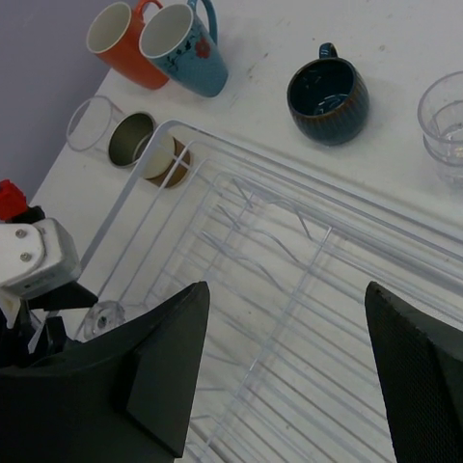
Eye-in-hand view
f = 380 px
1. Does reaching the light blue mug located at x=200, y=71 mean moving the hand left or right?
For the light blue mug located at x=200, y=71, it's left.
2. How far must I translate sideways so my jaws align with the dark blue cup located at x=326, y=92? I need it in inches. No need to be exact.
Close to 2 in to the right.
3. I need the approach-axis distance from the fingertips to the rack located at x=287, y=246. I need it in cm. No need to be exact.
Estimated 18 cm.
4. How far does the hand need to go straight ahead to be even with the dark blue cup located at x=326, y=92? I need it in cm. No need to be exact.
I'd say 33 cm.
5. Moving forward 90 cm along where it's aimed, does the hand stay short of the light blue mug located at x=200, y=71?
No
